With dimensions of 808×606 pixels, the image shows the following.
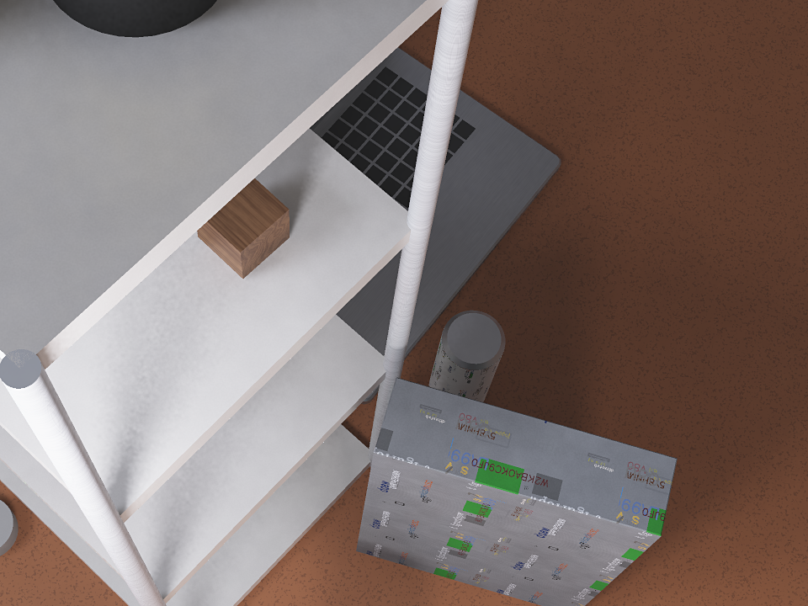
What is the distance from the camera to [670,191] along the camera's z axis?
1.359 meters

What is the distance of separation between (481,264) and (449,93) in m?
0.679

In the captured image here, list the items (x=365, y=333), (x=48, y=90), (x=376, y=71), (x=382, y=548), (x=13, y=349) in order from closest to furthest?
1. (x=13, y=349)
2. (x=48, y=90)
3. (x=382, y=548)
4. (x=365, y=333)
5. (x=376, y=71)

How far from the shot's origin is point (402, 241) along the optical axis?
0.777 metres

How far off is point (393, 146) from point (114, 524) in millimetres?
727

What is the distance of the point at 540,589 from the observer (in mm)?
1142

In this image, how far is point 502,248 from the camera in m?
1.323

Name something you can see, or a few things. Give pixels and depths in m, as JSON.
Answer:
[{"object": "box", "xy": [508, 498], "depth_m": 0.927}, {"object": "can", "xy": [468, 355], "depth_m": 1.137}]

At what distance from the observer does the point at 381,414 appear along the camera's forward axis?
1.087 m

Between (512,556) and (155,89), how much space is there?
2.090ft

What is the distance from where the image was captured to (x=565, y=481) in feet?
3.009

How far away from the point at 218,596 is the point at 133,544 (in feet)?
1.440

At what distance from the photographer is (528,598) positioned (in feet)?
3.891

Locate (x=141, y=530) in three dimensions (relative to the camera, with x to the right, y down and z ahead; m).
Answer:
(-0.178, 0.155, 0.941)

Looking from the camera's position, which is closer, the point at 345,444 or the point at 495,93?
the point at 345,444

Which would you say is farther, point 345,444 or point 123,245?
point 345,444

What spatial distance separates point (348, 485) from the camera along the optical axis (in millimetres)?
1209

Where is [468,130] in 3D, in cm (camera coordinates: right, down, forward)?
(6.3, -16.9, 135.5)
